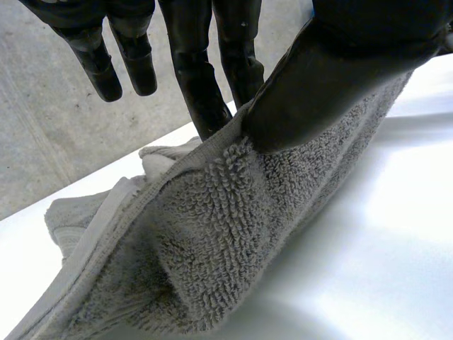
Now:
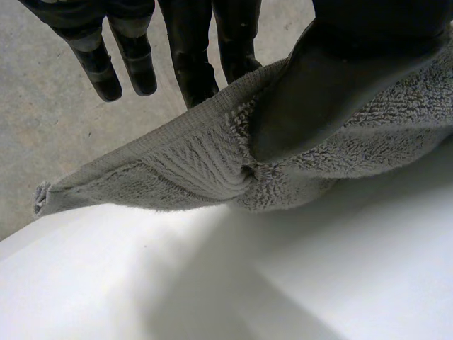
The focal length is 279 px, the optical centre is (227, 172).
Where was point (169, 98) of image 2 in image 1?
[45, 153]
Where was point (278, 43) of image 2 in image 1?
[176, 100]
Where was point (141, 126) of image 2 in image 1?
[3, 185]
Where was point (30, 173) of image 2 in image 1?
out of view
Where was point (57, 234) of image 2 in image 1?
out of view
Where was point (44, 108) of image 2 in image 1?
out of view
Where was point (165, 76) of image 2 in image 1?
[41, 128]
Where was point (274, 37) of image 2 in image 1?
[171, 94]
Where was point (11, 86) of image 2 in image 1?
out of view
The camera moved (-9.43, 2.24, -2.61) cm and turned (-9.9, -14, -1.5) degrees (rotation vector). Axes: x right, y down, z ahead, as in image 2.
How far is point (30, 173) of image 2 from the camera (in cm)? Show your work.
Match in image 1: out of view, so can't triangulate
Depth by eye ≈ 56.5 cm
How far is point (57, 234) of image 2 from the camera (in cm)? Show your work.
Match in image 1: out of view, so can't triangulate
Depth by eye ≈ 42.1 cm
